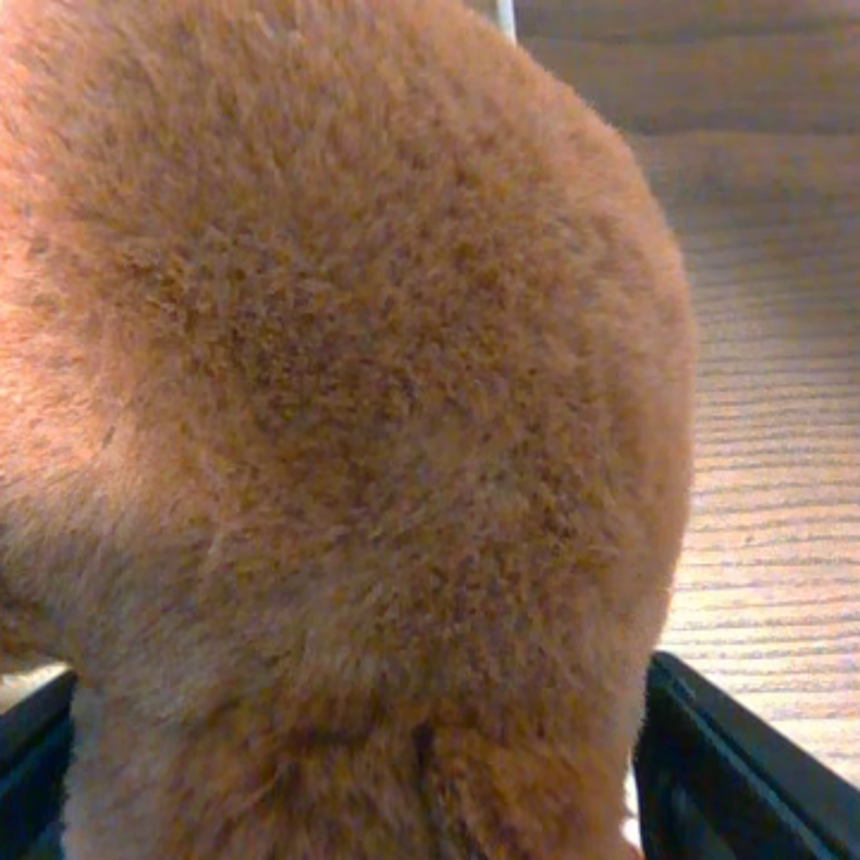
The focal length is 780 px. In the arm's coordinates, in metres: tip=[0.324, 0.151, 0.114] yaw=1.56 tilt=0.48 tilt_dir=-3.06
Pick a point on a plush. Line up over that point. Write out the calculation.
Plush: at (211, 263)
Where the gripper would land: (380, 711)
Offset right in the image ≈ -0.014 m
Offset up in the image ≈ 0.048 m
Image right, in the arm's axes = (cos(yaw), sin(yaw)) = (cos(1.56), sin(1.56)) = (0.011, 1.000)
Image up, in the arm's axes = (-sin(yaw), cos(yaw)) = (-1.000, 0.011)
Move = offset right × image right + offset up × image up = -0.014 × (0.011, 1.000) + 0.048 × (-1.000, 0.011) = (-0.048, -0.013) m
Target = tip + move = (0.324, 0.151) + (-0.048, -0.013) = (0.276, 0.138) m
Distance to move = √((-0.048)² + (-0.013)²) = 0.050 m
Lined up before moving (within 0.02 m)? 0.050 ≥ 0.02, so no
